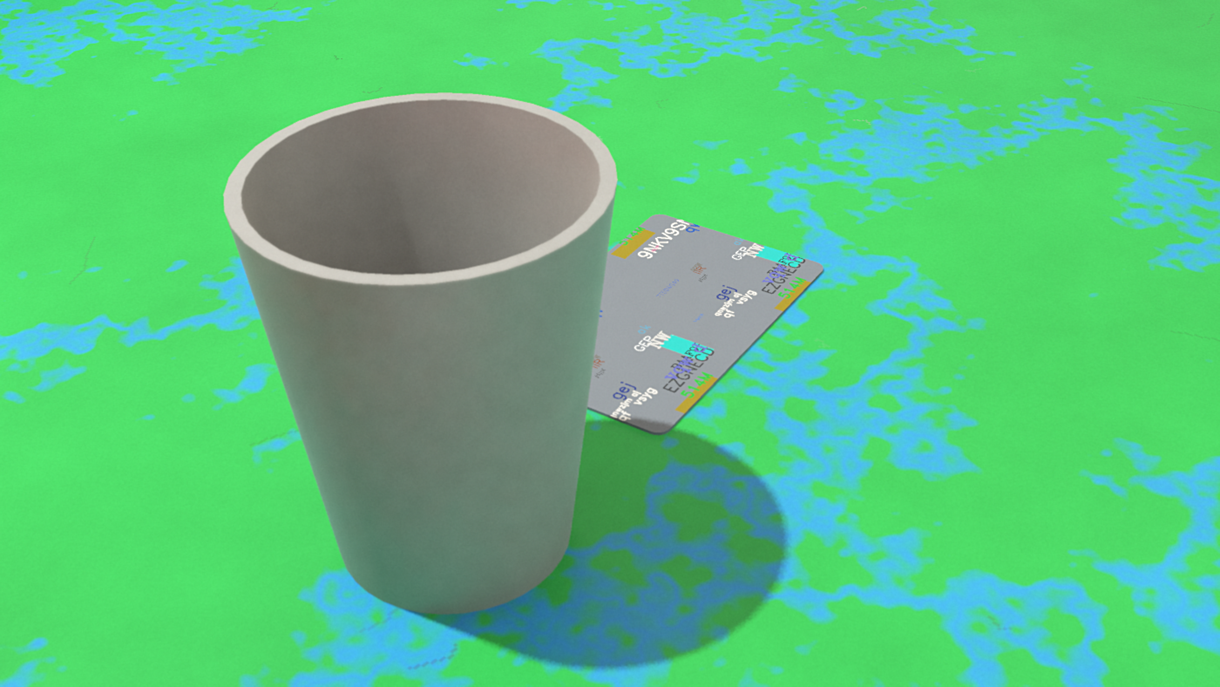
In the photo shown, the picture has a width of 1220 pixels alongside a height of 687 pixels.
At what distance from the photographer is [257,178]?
0.888ft

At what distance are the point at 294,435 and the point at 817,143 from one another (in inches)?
7.77

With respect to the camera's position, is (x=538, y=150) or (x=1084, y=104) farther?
(x=1084, y=104)

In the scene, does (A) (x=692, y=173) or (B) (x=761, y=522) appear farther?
(A) (x=692, y=173)

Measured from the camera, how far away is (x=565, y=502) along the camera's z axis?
0.294 m

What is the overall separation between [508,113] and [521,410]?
0.063 m

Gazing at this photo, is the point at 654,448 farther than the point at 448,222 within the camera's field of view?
Yes

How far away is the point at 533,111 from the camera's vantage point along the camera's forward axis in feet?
0.938

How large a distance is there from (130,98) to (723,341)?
235 millimetres

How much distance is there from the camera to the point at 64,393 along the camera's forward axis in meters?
0.355

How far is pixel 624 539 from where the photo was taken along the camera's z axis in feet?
1.020

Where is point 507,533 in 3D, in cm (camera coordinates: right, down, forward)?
(-2.0, 3.7, 28.3)

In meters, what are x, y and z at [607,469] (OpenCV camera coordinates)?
(0.000, 0.028, 0.330)

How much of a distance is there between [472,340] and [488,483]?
1.42 inches

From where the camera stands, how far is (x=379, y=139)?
0.957ft

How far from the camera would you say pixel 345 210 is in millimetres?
294

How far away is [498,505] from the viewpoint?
276mm

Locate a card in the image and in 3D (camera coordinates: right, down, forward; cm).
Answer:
(683,316), at (1.9, -0.7, 37.7)
